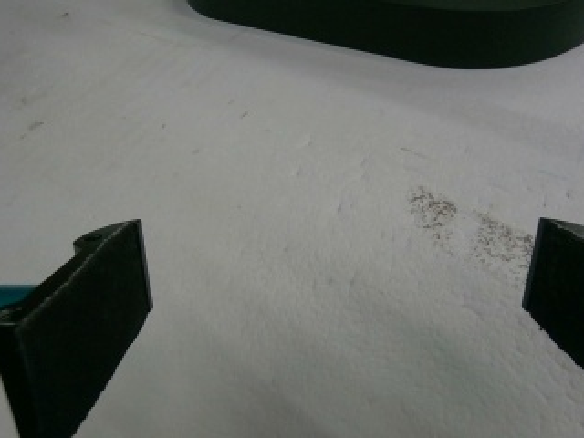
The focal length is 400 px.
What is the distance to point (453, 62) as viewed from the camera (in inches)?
7.94

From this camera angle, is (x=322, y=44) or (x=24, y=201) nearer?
(x=24, y=201)

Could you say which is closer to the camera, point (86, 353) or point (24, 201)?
point (86, 353)

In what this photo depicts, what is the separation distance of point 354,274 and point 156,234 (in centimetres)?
8.4

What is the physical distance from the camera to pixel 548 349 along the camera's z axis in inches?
4.64

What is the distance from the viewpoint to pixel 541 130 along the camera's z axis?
6.73 inches

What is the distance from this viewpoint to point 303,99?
20.6cm

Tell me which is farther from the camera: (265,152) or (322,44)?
(322,44)

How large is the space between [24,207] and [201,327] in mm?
116

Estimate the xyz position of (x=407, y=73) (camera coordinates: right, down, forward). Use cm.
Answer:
(6.1, -7.6, 20.7)

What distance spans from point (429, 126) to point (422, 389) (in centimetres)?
11.6

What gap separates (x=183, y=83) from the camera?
0.231m

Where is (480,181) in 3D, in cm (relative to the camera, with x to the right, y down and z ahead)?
(7.6, -1.5, 15.9)

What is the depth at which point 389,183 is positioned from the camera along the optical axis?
16.5 cm

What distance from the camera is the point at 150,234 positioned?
16.6cm

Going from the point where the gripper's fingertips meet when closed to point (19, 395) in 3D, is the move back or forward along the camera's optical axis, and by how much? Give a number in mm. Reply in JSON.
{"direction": "back", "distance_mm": 57}

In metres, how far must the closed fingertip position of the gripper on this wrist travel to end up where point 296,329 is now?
0.036

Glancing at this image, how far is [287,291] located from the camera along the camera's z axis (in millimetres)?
142

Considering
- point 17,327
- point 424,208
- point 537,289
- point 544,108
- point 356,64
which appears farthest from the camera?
point 356,64

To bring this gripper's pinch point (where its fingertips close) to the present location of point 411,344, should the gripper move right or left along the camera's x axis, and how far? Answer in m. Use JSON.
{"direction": "right", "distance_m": 0.029}

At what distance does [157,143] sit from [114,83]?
0.073m

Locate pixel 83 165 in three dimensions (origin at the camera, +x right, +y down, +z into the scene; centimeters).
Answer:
(-10.6, -2.7, 20.0)

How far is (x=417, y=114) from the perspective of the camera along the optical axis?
188 mm

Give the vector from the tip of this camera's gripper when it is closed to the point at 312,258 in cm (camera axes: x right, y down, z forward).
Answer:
(-0.1, 0.6, 3.6)

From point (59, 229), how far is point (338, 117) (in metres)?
0.139

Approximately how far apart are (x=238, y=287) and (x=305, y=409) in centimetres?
4.9

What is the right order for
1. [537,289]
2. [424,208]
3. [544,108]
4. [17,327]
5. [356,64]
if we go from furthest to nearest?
[356,64]
[544,108]
[424,208]
[537,289]
[17,327]
